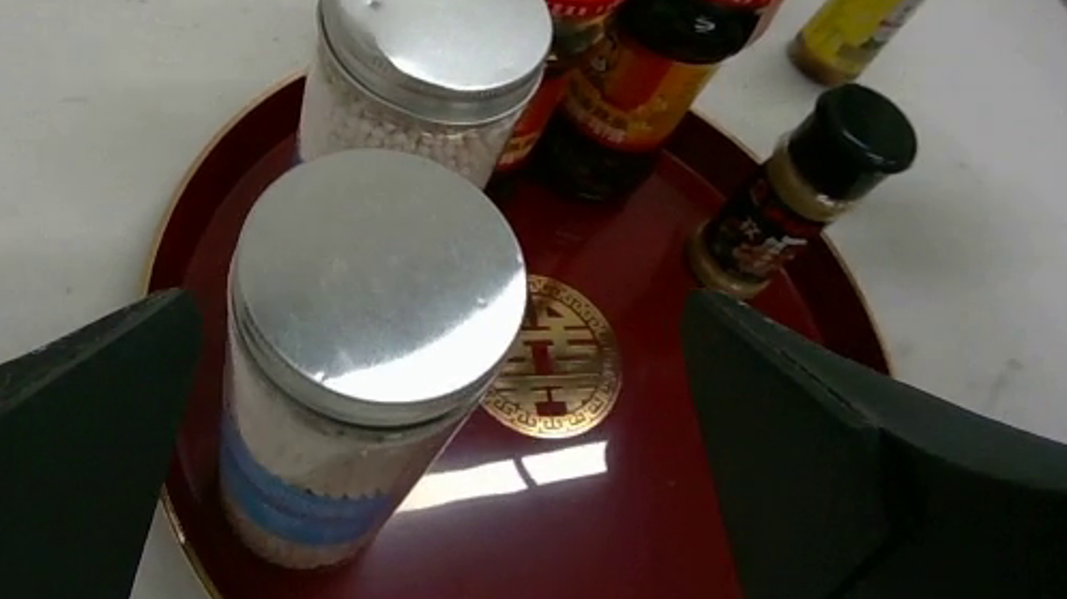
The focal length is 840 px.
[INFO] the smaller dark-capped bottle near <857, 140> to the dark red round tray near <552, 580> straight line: 18.8 centimeters
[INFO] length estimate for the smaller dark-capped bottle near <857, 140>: 10.9 centimeters
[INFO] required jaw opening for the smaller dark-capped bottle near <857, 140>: 3.4 centimeters
